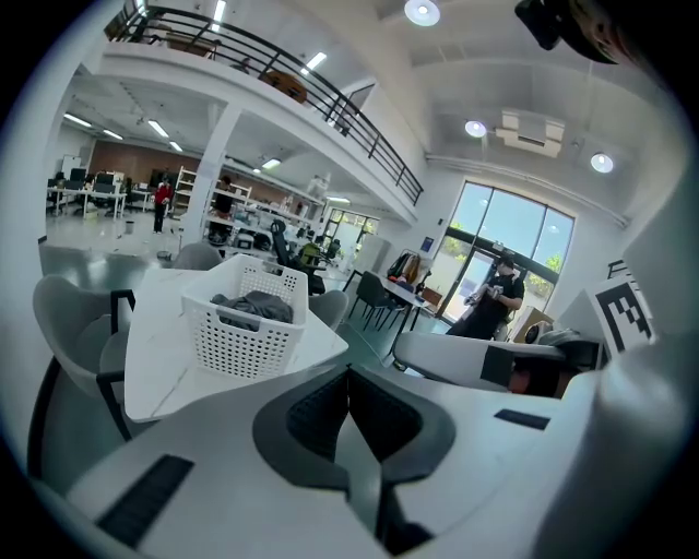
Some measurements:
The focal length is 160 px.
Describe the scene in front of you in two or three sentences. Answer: My gripper is in the foreground of a bright, open workspace, facing a white table that holds a perforated white basket with dark fabric inside. A person in dark clothes stands near large windows and a glass door on the right, and another person in a red top is further back on the left. Desks, chairs and shelves fill the background, beneath an upper level with a railing.
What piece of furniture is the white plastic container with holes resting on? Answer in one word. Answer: Table
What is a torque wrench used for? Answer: A torque wrench is used to tighten a bolt or nut to a specific torque.
Do you think pixel (267, 256) or pixel (475, 175) is closer to the camera? Answer: Going with pixel (267, 256).
Depth-wise, the point @ (246, 341) or pixel (437, 176): which comes first? Answer: I'd say the point @ (246, 341).
How much farther into the scene does pixel (260, 235) lie than pixel (259, 343), in feet? Answer: Estimated 8.3 feet.
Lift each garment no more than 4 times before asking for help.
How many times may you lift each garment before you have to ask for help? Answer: I may lift each garment up to 4 times before asking for help.
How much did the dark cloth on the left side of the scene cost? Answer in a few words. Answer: Can't tell from a photo.
